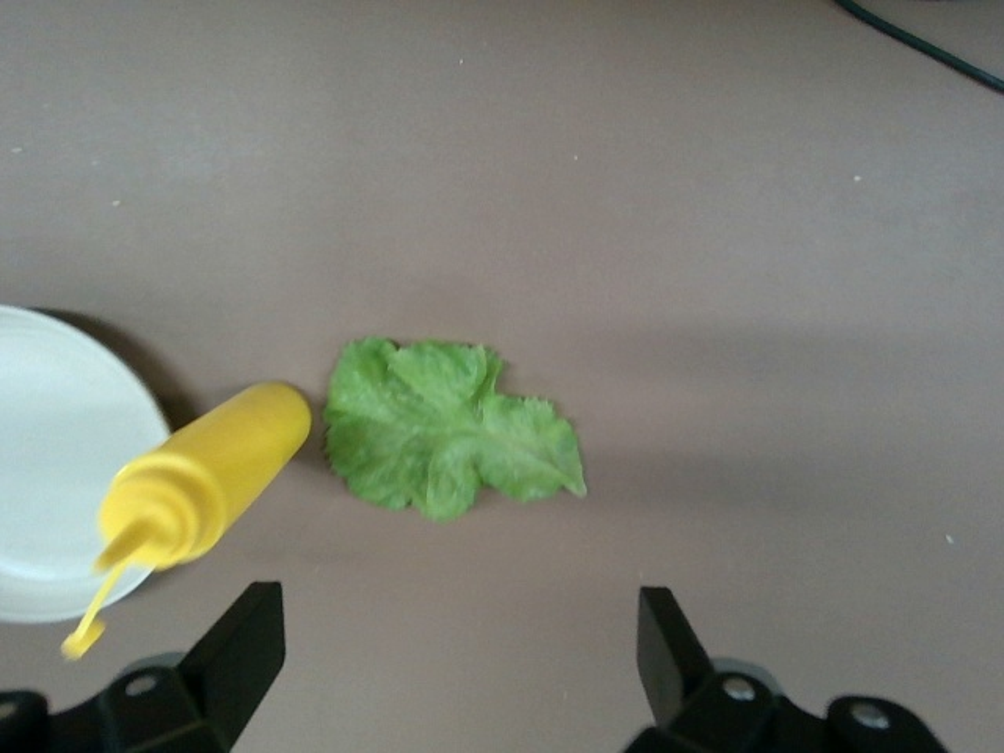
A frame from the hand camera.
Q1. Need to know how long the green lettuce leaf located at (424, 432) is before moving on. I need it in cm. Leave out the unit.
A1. 15.2

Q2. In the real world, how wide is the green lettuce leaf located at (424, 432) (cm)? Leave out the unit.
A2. 10.4

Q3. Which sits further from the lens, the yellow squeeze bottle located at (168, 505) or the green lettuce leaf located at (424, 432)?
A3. green lettuce leaf

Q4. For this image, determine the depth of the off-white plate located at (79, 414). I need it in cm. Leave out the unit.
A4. 36.9

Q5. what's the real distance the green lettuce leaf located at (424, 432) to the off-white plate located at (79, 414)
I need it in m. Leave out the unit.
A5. 0.214

